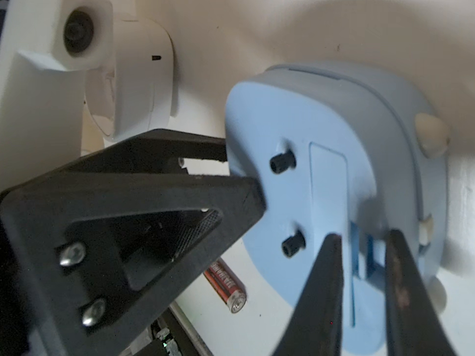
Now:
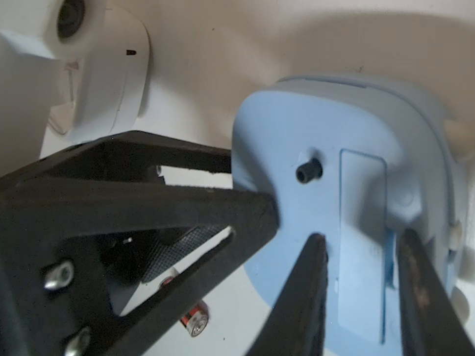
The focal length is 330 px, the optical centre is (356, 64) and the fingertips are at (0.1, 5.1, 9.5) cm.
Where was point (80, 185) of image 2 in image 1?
[89, 177]
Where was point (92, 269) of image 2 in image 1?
[105, 249]
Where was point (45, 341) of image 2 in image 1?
[65, 308]
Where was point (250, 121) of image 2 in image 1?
[235, 112]
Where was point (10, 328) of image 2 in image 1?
[36, 297]
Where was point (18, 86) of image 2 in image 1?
[45, 97]
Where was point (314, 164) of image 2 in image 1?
[288, 154]
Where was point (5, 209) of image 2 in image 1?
[21, 198]
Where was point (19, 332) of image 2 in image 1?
[44, 301]
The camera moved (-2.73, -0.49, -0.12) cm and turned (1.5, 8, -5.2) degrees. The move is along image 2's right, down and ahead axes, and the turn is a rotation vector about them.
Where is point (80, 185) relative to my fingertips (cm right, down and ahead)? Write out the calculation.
Match in image 1: (89, 177)
Lens distortion: small
With the camera's turn undone = (89, 177) rotated by (-1.5, -8, 5.2) degrees = (-12, 173)
Disparity in x = -12 - 80 = -92 px
Pixels from centre = -12 - 356 = -368 px
Depth = (focal length * move right - pixels from centre * move ahead) / disparity = (330 * (-2.73) - (-368) * (-0.12)) / (-92) = (-900.9 - 44.16) / (-92) = -945.06 / (-92) = 10.3 cm
Right of the camera ~ -8.7 cm
Down from the camera ~ 3.5 cm
From the fingertips = (right, down, depth) - fingertips = (-8.7, 3.5, 10.3) - (0.1, 5.1, 9.5) = (-8.8, -1.6, 0.8) cm
Would closing now pinch that exact spot? no
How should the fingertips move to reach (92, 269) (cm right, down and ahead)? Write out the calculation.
Match in image 1: (105, 249)
Lens distortion: small
With the camera's turn undone = (105, 249) rotated by (-1.5, -8, 5.2) degrees = (-2, 257)
Disparity in x = -2 - 92 = -94 px
Pixels from centre = -2 - 356 = -358 px
Depth = (focal length * move right - pixels from centre * move ahead) / disparity = (330 * (-2.73) - (-358) * (-0.12)) / (-94) = (-900.9 - 42.96) / (-94) = -943.86 / (-94) = 10.0 cm
Right of the camera ~ -8.1 cm
Down from the camera ~ 5.8 cm
From the fingertips = (right, down, depth) - fingertips = (-8.1, 5.8, 10.0) - (0.1, 5.1, 9.5) = (-8.2, 0.7, 0.5) cm
Would closing now pinch that exact spot? no
